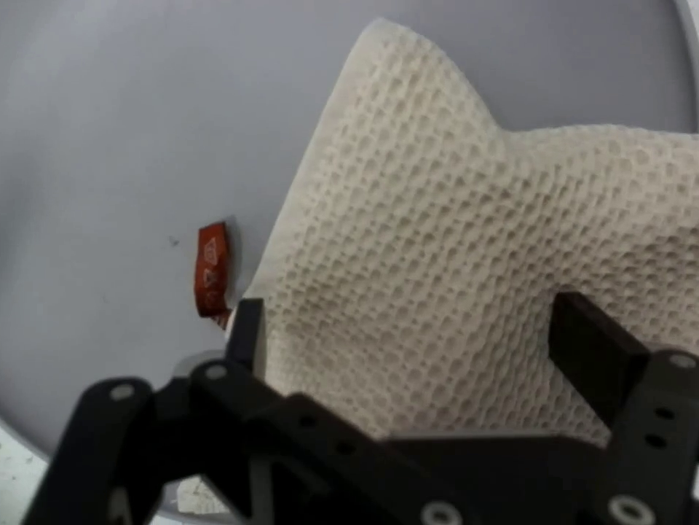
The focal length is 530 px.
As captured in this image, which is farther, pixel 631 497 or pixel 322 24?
pixel 322 24

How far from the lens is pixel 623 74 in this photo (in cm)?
16.9

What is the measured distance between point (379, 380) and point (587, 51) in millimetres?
117

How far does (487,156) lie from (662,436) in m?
0.080

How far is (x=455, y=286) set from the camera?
0.151 meters

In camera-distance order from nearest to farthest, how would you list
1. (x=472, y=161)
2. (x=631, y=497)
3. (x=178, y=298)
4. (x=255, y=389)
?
(x=631, y=497) < (x=255, y=389) < (x=472, y=161) < (x=178, y=298)

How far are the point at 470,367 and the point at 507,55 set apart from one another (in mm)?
96

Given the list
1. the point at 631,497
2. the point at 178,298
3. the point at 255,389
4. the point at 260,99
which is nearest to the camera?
the point at 631,497

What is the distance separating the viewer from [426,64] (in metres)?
0.143

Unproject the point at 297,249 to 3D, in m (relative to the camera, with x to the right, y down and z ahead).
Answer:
(-0.015, -0.004, 0.155)

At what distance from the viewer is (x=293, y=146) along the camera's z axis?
175 mm

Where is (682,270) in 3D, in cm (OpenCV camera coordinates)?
(8.9, 0.2, 15.1)

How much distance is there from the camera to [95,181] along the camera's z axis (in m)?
0.172

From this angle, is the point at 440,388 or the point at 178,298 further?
the point at 178,298

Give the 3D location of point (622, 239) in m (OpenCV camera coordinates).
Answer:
(0.072, -0.006, 0.148)

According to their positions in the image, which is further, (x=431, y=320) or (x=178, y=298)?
(x=178, y=298)

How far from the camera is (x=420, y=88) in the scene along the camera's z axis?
143 mm

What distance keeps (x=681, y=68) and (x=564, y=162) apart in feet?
0.179

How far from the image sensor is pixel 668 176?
14.5 centimetres

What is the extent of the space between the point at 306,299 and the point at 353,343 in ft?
0.063

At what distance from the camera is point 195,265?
0.616 feet

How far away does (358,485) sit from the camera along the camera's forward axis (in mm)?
75

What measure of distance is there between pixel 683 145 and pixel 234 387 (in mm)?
130
